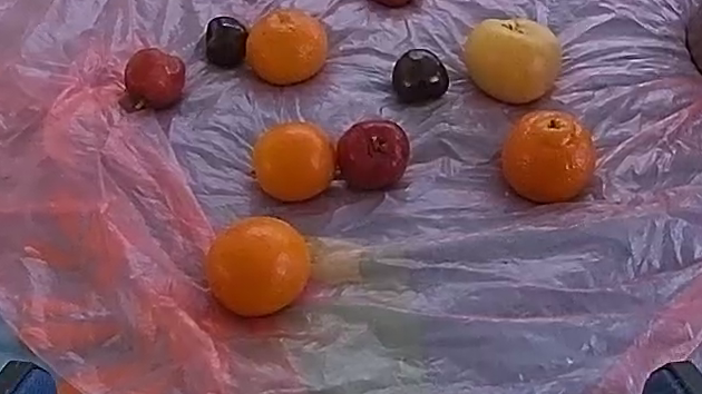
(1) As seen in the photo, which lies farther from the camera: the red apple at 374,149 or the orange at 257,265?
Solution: The red apple.
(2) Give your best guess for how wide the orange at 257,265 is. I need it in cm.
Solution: ~4.1 centimeters.
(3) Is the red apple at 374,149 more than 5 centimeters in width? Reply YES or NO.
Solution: NO.
